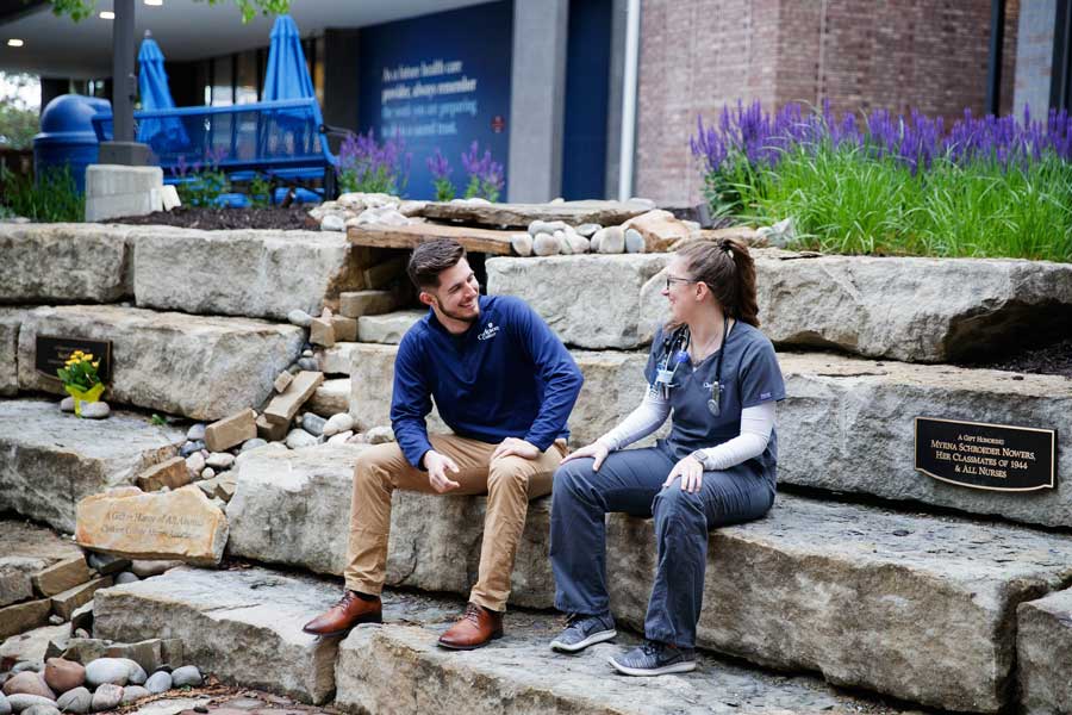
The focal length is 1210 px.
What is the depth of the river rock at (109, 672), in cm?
410.9
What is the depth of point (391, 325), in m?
6.04
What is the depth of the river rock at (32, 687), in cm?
407.0
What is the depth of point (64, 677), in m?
4.08
